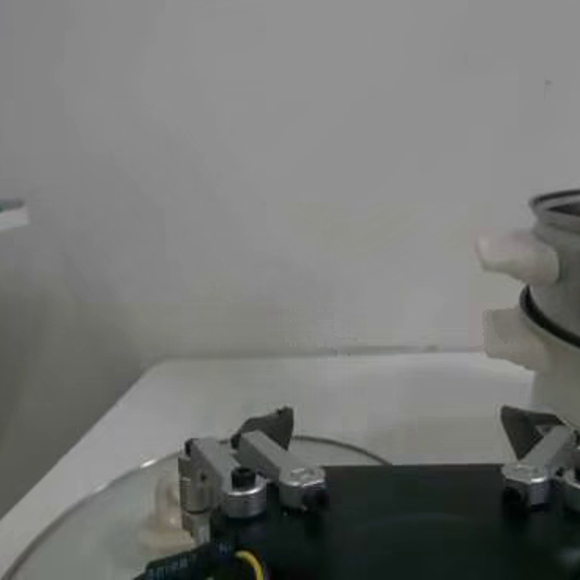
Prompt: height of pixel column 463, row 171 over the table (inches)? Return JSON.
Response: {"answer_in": 8.8}

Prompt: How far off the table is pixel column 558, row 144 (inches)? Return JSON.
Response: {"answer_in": 9.8}

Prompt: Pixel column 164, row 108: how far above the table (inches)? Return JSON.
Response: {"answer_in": 12.2}

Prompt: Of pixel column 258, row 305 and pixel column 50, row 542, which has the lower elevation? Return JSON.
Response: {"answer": "pixel column 50, row 542"}

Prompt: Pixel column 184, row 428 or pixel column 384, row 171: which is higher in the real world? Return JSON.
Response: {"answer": "pixel column 384, row 171"}

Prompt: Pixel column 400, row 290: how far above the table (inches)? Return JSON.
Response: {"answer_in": 3.1}

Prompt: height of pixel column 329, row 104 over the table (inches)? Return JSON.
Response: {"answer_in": 12.0}

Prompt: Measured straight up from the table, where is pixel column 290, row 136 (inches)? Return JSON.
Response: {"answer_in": 10.7}

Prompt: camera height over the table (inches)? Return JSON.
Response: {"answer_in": 10.3}

